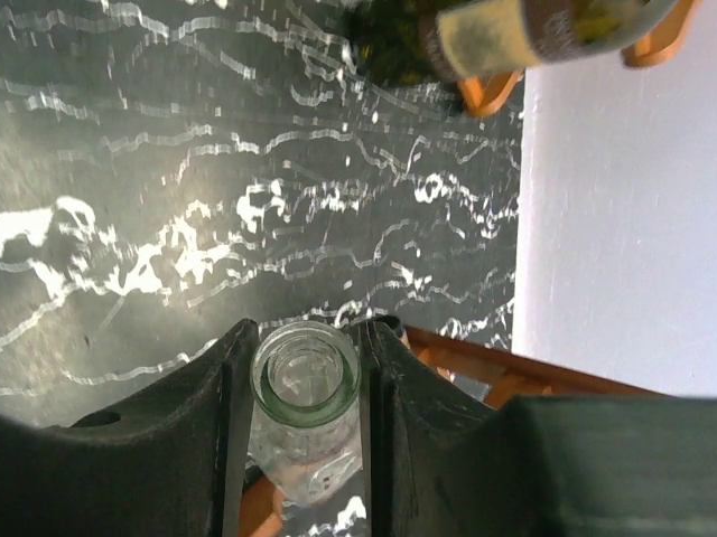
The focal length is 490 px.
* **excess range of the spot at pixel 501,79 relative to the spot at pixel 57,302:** 222 millimeters
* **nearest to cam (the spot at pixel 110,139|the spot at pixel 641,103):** the spot at pixel 110,139
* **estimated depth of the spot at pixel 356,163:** 404 millimeters
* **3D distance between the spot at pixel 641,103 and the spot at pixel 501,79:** 168 millimeters
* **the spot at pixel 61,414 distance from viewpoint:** 266 millimeters
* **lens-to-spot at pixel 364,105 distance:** 402 millimeters
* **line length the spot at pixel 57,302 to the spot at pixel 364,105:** 271 millimeters
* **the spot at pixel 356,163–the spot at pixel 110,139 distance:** 195 millimeters
